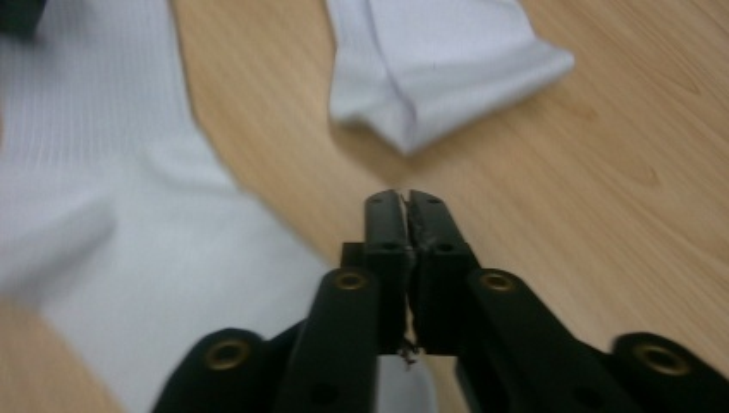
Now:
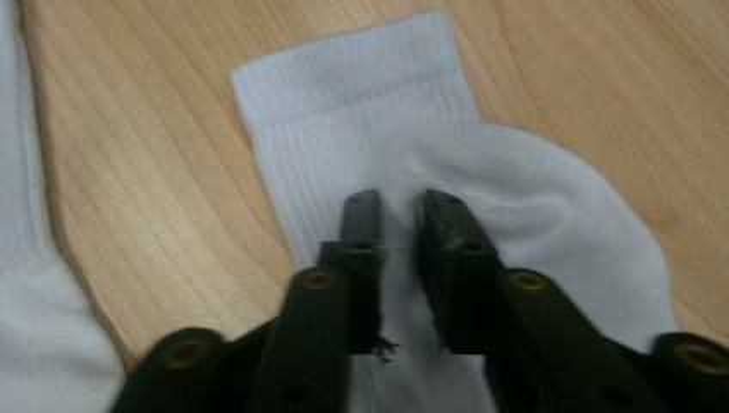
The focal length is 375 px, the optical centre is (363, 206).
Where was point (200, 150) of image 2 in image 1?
[289, 65]
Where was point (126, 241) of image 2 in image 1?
[241, 120]
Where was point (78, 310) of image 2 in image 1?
[212, 160]
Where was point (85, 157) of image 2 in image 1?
[209, 69]
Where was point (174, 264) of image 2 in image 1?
[276, 134]
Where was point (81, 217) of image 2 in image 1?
[209, 106]
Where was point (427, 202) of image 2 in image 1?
on the gripper
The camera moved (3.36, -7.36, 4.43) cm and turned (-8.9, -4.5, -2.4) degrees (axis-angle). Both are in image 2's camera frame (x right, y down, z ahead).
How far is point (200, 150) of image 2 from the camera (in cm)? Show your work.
Match in image 1: (289, 65)
Lens distortion: small
With the camera's turn undone = (289, 65) rotated by (8.9, 4.5, 2.4) degrees = (322, -7)
Parallax in y = -7 − 150 = -157 px
Pixels from centre = -7 − 206 = -213 px
Depth = (focal length × move down − pixels from centre × move ahead) / parallax = (375 × (-7.36) − (-213) × 4.43) / (-157) = (-2760 − (-943.59)) / (-157) = -1816.41 / (-157) = 11.6 cm
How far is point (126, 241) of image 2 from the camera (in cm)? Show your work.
Match in image 1: (241, 120)
Lens distortion: small
With the camera's turn undone = (241, 120) rotated by (8.9, 4.5, 2.4) degrees = (273, 54)
Parallax in y = 54 − 241 = -187 px
Pixels from centre = 54 − 206 = -152 px
Depth = (focal length × move down − pixels from centre × move ahead) / parallax = (375 × (-7.36) − (-152) × 4.43) / (-187) = (-2760 − (-673.36)) / (-187) = -2086.64 / (-187) = 11.2 cm
